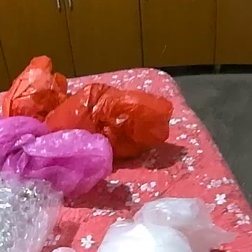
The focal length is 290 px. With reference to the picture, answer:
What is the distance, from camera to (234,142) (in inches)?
43.34

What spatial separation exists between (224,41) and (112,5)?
650 millimetres

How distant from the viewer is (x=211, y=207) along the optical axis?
0.19 metres

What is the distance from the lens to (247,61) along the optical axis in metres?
1.63

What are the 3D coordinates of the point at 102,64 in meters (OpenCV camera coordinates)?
(-0.129, -0.342, 1.591)

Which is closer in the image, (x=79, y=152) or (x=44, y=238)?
(x=44, y=238)

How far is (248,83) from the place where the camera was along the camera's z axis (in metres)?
1.57

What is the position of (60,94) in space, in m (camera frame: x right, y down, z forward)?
(-0.068, -0.035, 0.301)

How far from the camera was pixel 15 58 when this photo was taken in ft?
4.93

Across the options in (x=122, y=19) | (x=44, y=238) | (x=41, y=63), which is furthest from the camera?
(x=122, y=19)

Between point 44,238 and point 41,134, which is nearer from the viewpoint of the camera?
point 44,238

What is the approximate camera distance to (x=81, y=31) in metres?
1.48

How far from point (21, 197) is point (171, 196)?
10.6 centimetres

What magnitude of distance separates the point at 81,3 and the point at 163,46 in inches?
19.48

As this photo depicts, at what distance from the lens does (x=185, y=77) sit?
5.458 feet

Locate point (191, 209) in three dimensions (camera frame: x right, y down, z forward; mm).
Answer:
(31, 39, 133)

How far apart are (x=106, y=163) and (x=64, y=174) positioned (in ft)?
0.11

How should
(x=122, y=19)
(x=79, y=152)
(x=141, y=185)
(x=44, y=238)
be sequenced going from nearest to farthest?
(x=44, y=238) → (x=79, y=152) → (x=141, y=185) → (x=122, y=19)

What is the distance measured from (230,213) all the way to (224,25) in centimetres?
153.9

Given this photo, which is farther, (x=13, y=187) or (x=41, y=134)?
(x=41, y=134)

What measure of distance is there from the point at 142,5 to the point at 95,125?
4.493 ft

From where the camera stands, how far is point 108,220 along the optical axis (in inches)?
7.63

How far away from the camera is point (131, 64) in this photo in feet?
5.28
